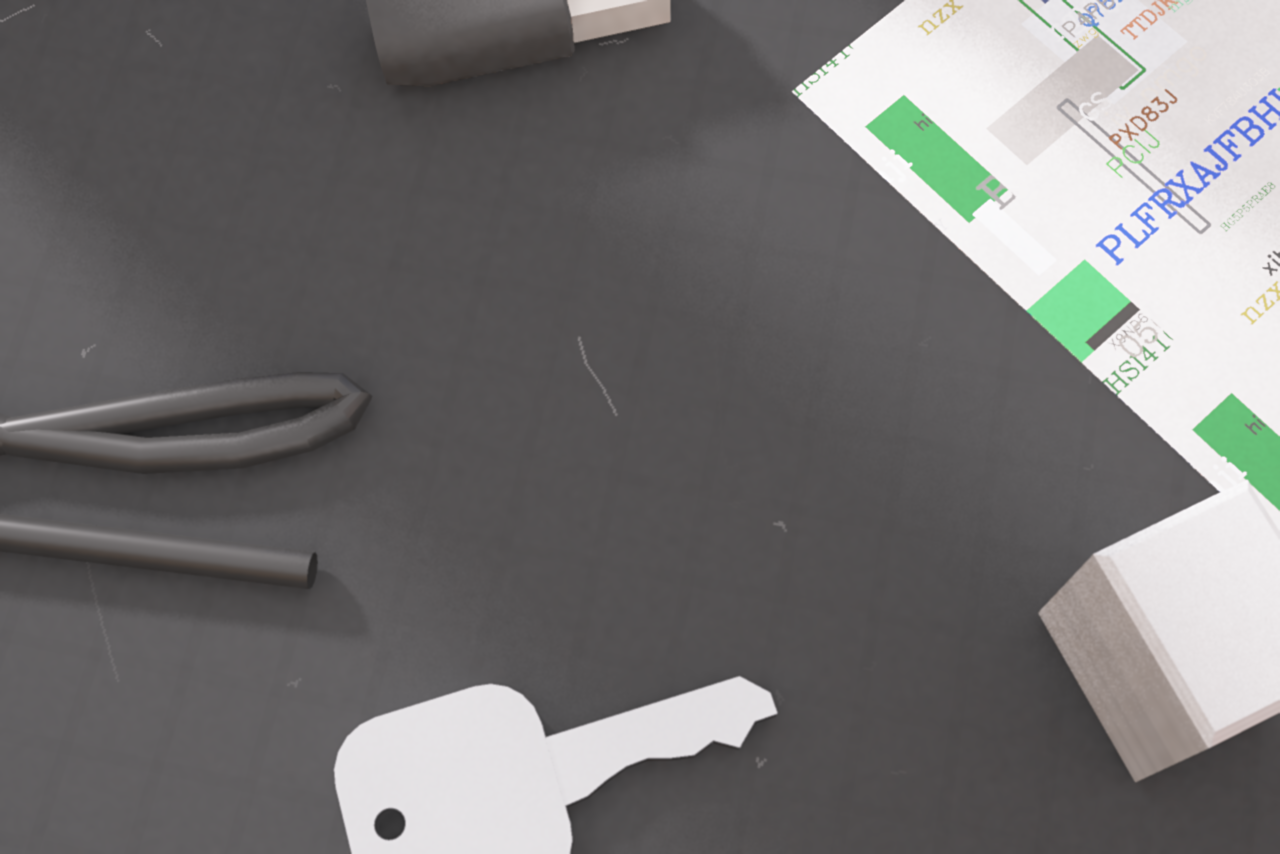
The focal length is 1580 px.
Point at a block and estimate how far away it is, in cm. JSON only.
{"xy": [1178, 630], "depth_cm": 17.3}
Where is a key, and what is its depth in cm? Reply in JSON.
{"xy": [508, 766], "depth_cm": 19.7}
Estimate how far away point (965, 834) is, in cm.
19.7
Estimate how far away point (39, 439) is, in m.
0.212
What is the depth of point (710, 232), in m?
0.225
